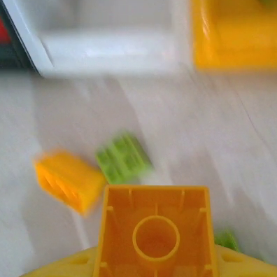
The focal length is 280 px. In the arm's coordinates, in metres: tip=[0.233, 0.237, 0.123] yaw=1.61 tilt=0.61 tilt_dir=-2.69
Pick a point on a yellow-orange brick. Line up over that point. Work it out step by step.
Yellow-orange brick: pixel (156, 241)
Spot straight below the gripper: (154, 261)
Error right in the image ≈ 0.003 m
Error up in the image ≈ 0.009 m
Image right, in the arm's axes = (cos(yaw), sin(yaw)) = (cos(1.61), sin(1.61)) = (-0.039, 0.999)
Image up, in the arm's axes = (-sin(yaw), cos(yaw)) = (-0.999, -0.039)
Move = error right · image right + error up · image up = 0.003 · (-0.039, 0.999) + 0.009 · (-0.999, -0.039) = (-0.009, 0.003) m
Goal = tip + move = (0.233, 0.237) + (-0.009, 0.003) = (0.224, 0.240) m
Distance to move = √((-0.009)² + 0.003²) = 0.009 m
Already lined up (within 0.02 m)? 0.009 < 0.02, so yes
